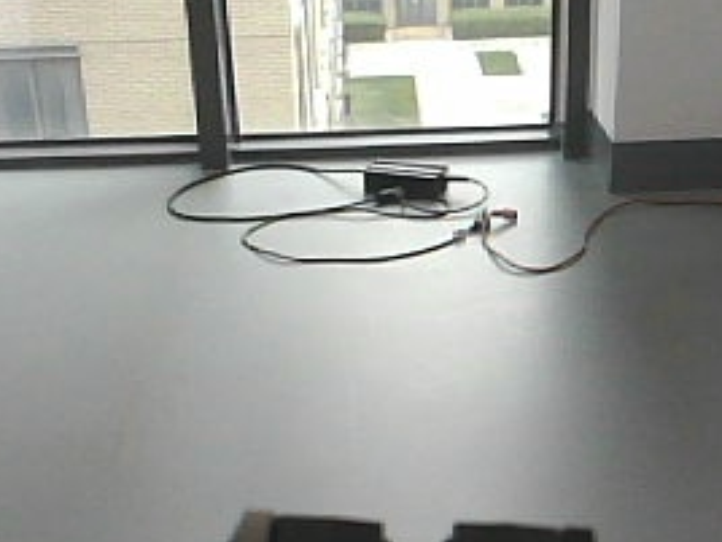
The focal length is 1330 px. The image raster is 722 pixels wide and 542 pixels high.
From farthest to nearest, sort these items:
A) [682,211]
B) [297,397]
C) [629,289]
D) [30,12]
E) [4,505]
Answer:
[30,12]
[682,211]
[629,289]
[297,397]
[4,505]

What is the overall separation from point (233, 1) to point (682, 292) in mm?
1212

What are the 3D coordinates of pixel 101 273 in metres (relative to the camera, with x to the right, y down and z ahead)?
(-0.476, 0.005, 2.450)

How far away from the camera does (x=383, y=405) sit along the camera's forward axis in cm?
195.7

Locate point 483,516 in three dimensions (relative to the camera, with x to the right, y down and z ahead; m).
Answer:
(0.158, 0.314, 1.685)

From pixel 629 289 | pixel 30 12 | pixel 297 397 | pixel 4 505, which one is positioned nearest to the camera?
pixel 4 505

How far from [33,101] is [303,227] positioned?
77.2 cm

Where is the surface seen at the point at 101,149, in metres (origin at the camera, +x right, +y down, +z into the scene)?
(-0.580, -0.271, 3.001)

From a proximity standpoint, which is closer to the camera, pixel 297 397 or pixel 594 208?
pixel 297 397

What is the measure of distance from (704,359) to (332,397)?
1.906 ft

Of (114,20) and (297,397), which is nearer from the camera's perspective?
(297,397)

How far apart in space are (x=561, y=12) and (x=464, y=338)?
997 millimetres

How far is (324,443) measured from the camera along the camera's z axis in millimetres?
1865

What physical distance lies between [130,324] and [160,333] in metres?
0.068

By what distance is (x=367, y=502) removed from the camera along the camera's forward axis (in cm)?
172.2

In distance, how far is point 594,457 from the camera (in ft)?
5.922

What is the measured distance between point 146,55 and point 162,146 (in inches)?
8.01

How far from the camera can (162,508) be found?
5.695ft

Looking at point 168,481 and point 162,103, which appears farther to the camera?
point 162,103

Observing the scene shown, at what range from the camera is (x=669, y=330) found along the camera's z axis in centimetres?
214.7

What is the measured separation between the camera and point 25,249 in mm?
2575

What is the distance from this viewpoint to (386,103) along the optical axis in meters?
2.985

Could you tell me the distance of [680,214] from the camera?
8.571ft
